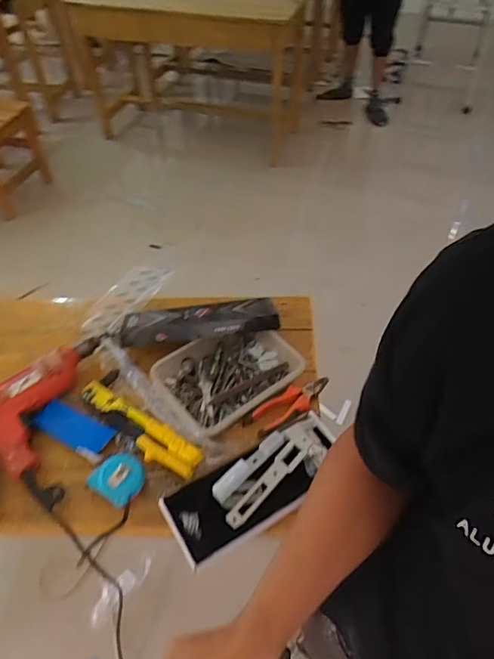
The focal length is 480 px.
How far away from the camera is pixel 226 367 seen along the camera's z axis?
0.835 m

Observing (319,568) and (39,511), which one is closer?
(319,568)

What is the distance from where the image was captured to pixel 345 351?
68.04 inches

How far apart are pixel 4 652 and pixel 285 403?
0.985 metres

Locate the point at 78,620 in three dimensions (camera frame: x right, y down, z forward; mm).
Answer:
(-445, 767, 1259)

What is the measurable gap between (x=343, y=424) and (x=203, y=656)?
4.008 feet

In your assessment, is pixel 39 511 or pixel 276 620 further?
pixel 39 511

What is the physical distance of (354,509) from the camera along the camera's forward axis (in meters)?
0.441

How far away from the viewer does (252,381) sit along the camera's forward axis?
2.679 ft

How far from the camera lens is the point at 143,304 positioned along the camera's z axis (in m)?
0.976

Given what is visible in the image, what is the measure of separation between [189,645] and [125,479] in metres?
0.296

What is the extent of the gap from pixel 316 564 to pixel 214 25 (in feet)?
8.750

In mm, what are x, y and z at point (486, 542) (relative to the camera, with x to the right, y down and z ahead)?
(115, 102, 229)

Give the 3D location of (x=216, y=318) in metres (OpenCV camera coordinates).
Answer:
(-0.056, -0.020, 0.876)

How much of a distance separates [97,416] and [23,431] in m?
0.114

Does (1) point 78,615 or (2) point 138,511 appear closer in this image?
(2) point 138,511

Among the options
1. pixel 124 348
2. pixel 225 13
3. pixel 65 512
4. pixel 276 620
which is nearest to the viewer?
pixel 276 620

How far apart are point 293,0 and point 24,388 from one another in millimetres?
2502

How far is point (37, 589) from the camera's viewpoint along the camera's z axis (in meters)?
1.239

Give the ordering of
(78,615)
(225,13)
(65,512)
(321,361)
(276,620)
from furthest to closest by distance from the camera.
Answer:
1. (225,13)
2. (321,361)
3. (78,615)
4. (65,512)
5. (276,620)

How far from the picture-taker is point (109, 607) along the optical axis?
1.215 m

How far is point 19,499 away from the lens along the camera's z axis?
2.384 ft

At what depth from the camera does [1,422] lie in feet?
2.504
